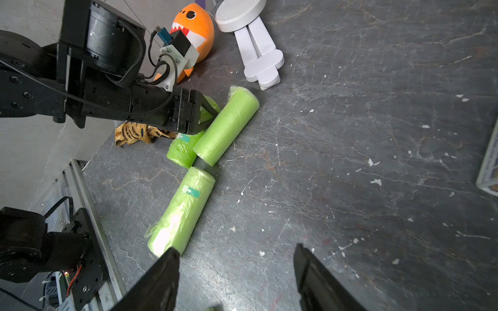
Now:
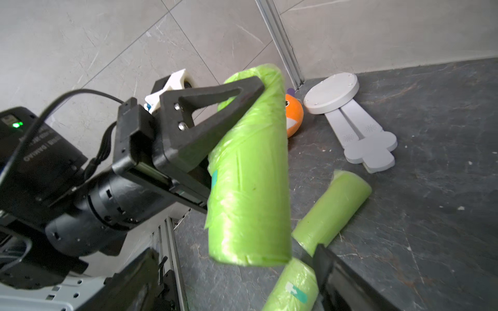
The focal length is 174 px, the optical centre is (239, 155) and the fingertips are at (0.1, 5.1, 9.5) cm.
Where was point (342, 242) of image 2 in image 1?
[235, 149]
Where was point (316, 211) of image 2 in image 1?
[213, 125]
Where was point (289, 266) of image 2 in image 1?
[187, 173]
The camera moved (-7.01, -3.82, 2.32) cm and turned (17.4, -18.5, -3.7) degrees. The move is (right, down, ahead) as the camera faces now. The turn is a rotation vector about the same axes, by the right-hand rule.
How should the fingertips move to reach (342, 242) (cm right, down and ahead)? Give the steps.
Match in image 1: (235, 149)
Lens distortion: small
Without the rotation = (235, 149) rotated by (-17.4, 18.5, 3.7) degrees = (293, 206)
Disparity in x = 293 - 342 = -49 px
Pixels from centre = 293 - 239 = 54 px
Depth = (focal length * move right - pixels from centre * move ahead) / disparity = (174 * (-7.01) - 54 * 2.32) / (-49) = (-1219.74 - 125.28) / (-49) = -1345.02 / (-49) = 27.4 cm
Right of the camera ~ 16.3 cm
Down from the camera ~ 12.7 cm
Offset = (right, down, depth) - fingertips = (16.3, 12.7, 27.4) - (0.1, 5.1, 9.5) = (16.2, 7.6, 17.9) cm
Would closing now pinch that exact spot? no
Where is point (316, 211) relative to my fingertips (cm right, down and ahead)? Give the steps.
Match in image 1: (213, 125)
Lens distortion: small
Without the rotation = (213, 125) rotated by (-17.4, 18.5, 3.7) degrees = (270, 179)
Disparity in x = 270 - 316 = -46 px
Pixels from centre = 270 - 239 = 31 px
Depth = (focal length * move right - pixels from centre * move ahead) / disparity = (174 * (-7.01) - 31 * 2.32) / (-46) = (-1219.74 - 71.92) / (-46) = -1291.66 / (-46) = 28.1 cm
Right of the camera ~ 12.3 cm
Down from the camera ~ 8.3 cm
Offset = (right, down, depth) - fingertips = (12.3, 8.3, 28.1) - (0.1, 5.1, 9.5) = (12.2, 3.2, 18.6) cm
Would closing now pinch that exact spot? no
